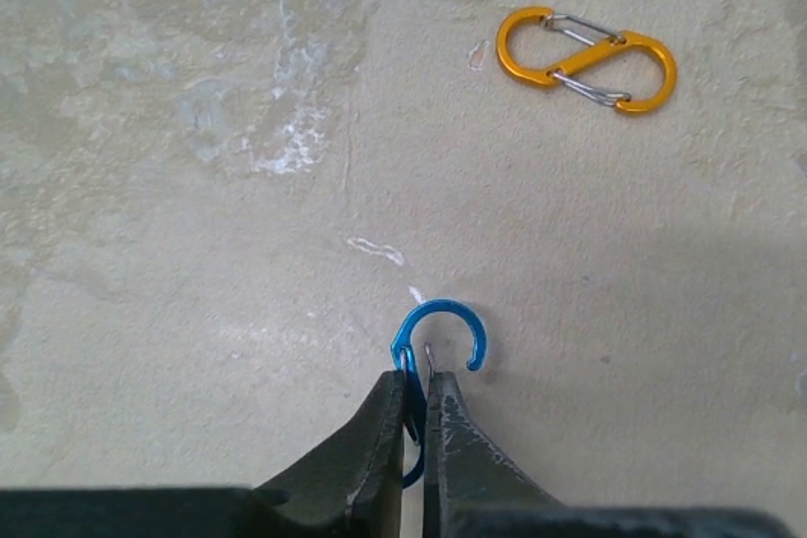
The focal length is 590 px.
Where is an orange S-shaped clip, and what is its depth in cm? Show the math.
Pixel: (616, 41)
Edges: (497, 34), (674, 85)
Size in the image = √((674 − 497)² + (85 − 34)²) = 184 px
Real size ≈ 5.1 cm
Distance from the camera = focal length × real size / size in the image = 590 × 5.1 / 184 = 16.4 cm
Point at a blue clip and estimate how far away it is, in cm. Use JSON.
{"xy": [403, 356], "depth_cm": 16.0}
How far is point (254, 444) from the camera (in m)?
0.165
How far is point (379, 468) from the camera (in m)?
0.085
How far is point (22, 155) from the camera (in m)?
0.177
